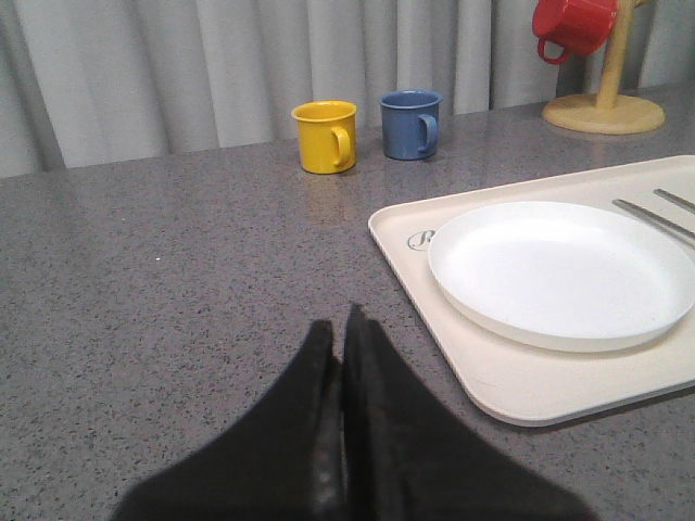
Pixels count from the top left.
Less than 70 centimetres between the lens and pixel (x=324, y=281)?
yes

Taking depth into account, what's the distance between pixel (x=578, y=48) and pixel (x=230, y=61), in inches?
about 17.2 inches

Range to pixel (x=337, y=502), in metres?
about 0.067 metres

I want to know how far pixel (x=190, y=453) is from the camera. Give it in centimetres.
about 28.5 centimetres

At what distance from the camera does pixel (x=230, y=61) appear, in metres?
about 0.692 metres

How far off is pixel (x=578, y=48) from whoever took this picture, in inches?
about 26.2 inches

